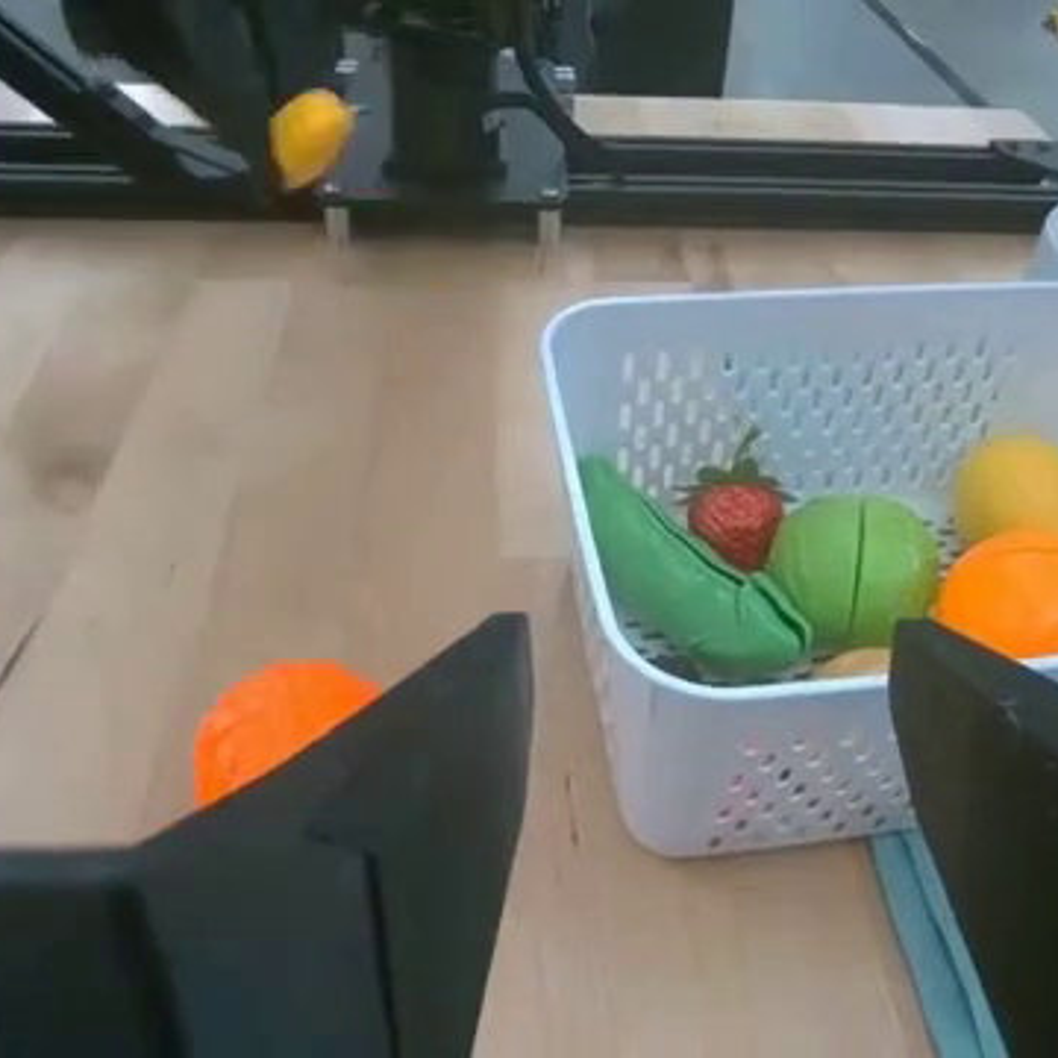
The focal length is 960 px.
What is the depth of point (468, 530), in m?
0.339
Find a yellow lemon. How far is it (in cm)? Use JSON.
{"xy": [1024, 489], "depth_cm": 30.8}
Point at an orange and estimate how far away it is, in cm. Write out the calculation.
Position in the image: (295, 700)
Edge pixels: (195, 762), (346, 671)
Apparent span = sqrt((346 - 195)^2 + (762 - 671)^2) = 176 px
Actual span ≈ 4.2 cm
Depth = focal length * actual span / apparent span = 960 * 4.2 / 176 = 22.9 cm
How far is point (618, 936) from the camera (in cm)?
23.7
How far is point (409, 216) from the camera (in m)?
0.490
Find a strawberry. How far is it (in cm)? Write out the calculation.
Position in the image: (739, 501)
Edge pixels: (702, 540), (777, 482)
Apparent span = sqrt((777 - 702)^2 + (540 - 482)^2) = 95 px
Actual span ≈ 3.1 cm
Depth = focal length * actual span / apparent span = 960 * 3.1 / 95 = 31.3 cm
